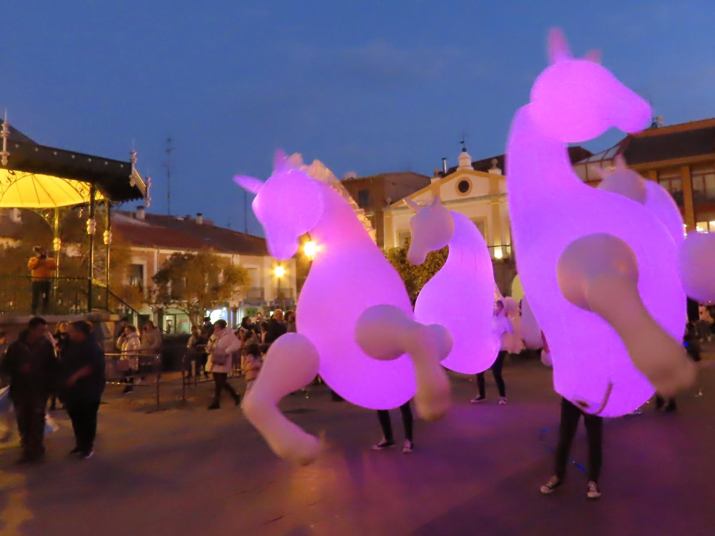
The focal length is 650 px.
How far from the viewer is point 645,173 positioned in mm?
32768

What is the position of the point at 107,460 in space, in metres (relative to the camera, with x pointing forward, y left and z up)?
(8.14, 2.90, -2.24)

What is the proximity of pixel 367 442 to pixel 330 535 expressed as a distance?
3298 millimetres

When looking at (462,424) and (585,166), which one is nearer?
(462,424)

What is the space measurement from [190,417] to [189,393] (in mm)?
3243

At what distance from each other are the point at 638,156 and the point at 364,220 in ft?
111

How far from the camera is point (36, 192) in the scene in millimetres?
19916

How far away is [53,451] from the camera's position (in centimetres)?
893

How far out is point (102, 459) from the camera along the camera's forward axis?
821 centimetres

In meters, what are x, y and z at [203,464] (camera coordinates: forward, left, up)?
(7.54, 1.66, -2.15)

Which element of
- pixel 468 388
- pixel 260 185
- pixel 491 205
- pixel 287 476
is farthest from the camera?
pixel 491 205

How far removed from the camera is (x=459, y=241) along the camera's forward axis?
149 inches

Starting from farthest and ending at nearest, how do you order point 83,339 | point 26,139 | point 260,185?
point 26,139, point 83,339, point 260,185

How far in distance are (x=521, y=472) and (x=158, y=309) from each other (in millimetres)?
24255

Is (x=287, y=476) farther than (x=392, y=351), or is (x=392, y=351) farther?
(x=287, y=476)

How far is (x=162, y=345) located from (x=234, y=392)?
534 cm

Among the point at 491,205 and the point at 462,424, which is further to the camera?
the point at 491,205

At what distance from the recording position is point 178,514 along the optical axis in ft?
18.8

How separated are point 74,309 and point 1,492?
10.5m

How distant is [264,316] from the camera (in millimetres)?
35704

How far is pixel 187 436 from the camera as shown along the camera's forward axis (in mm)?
9386

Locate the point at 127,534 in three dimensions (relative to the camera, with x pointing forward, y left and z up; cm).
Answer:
(532, 173, -202)

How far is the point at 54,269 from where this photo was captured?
1674 cm
